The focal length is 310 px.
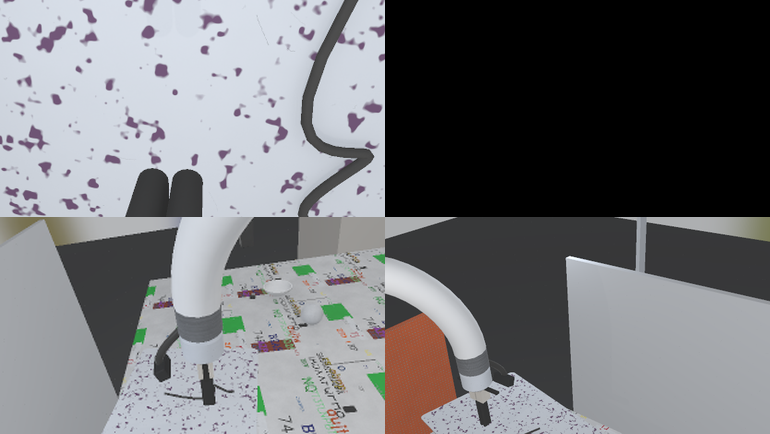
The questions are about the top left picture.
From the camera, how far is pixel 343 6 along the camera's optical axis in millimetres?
119

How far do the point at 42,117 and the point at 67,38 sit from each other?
4.2 centimetres

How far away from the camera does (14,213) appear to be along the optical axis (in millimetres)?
172

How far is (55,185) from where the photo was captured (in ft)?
0.536

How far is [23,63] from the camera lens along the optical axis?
0.137m

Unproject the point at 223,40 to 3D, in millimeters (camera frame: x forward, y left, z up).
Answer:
(130, -14, 30)

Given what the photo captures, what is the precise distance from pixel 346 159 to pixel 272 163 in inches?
1.42

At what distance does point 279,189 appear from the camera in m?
0.160

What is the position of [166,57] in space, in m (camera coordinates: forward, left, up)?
(0.134, 0.011, 0.023)

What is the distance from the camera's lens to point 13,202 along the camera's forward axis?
0.169 m

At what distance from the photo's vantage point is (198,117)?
14.5cm

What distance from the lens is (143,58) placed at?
0.134 metres

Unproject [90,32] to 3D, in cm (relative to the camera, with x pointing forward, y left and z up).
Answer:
(13.1, 4.4, 3.3)

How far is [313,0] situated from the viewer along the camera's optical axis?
12.2 centimetres
